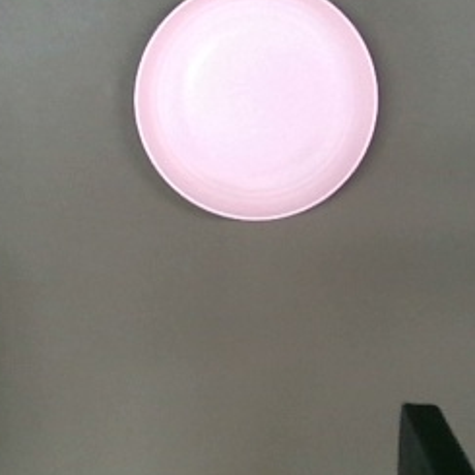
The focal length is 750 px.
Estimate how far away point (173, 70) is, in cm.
63.3
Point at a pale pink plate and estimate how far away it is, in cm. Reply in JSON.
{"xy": [254, 97], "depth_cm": 63.7}
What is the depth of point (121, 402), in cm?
67.5
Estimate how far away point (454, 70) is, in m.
0.63
